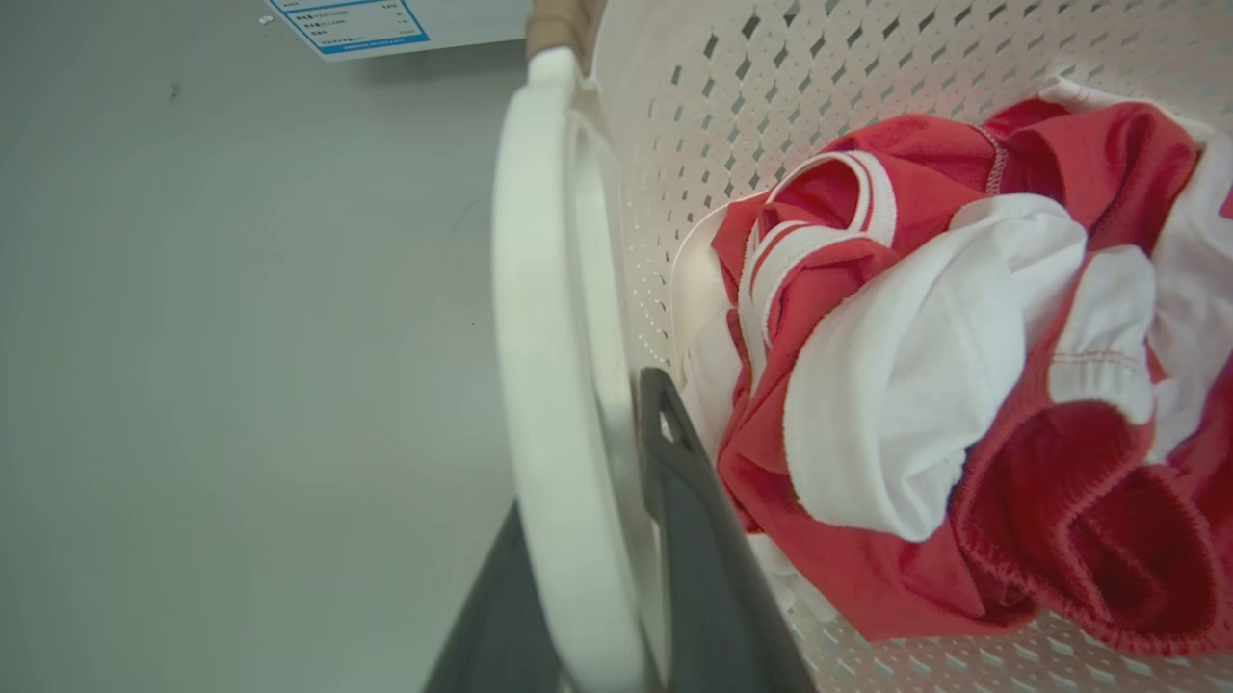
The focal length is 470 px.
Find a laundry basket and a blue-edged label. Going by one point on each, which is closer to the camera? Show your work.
Laundry basket: at (682, 97), depth ≈ 13.9 cm
Blue-edged label: at (366, 25), depth ≈ 22.0 cm
Comparison: 13.9 < 22.0
Closer to the camera: laundry basket
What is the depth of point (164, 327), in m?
0.222
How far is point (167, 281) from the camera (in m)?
0.224
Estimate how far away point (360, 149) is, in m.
0.228
